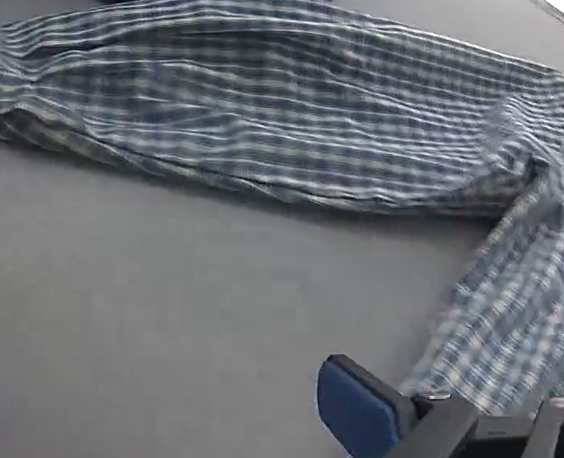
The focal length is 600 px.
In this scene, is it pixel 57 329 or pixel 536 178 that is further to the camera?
pixel 536 178

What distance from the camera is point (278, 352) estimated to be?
0.815ft

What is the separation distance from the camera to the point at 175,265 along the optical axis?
25.6 centimetres

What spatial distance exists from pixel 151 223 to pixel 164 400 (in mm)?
83

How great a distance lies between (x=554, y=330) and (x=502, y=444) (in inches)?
9.65

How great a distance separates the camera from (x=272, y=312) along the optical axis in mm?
258

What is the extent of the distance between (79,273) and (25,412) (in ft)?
0.21

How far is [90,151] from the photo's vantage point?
0.28 m

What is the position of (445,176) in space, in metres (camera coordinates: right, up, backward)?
(0.098, 0.031, -0.345)

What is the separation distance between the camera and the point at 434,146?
0.36 meters

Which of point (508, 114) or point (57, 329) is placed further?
point (508, 114)

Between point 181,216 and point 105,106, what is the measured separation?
7.8 cm

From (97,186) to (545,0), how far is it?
0.60 m

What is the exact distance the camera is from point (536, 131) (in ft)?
1.36

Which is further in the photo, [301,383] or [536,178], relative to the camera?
[536,178]

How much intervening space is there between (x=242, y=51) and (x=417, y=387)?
8.55 inches

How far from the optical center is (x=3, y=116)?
26.3 cm

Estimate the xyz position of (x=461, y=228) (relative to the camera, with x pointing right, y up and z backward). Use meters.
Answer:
(0.104, 0.000, -0.331)

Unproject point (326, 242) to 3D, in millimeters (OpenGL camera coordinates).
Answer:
(22, -7, -291)

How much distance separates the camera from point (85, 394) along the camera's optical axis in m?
0.21

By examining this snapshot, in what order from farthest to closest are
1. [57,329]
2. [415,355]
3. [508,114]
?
1. [508,114]
2. [415,355]
3. [57,329]

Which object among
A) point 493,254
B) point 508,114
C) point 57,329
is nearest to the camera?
point 57,329

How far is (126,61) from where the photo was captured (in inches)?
12.38
